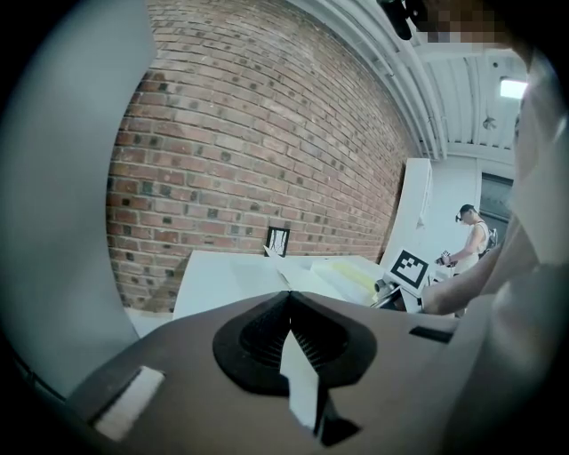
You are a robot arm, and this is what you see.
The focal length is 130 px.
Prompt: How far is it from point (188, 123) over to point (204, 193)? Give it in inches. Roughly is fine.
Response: ~11in

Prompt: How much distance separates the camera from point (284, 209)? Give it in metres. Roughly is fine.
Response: ~0.67m

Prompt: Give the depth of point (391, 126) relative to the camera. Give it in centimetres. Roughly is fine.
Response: ~99cm

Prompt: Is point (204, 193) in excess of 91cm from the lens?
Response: no

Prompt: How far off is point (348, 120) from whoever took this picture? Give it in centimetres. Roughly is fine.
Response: ~71cm

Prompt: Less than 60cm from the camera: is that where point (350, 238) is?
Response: no

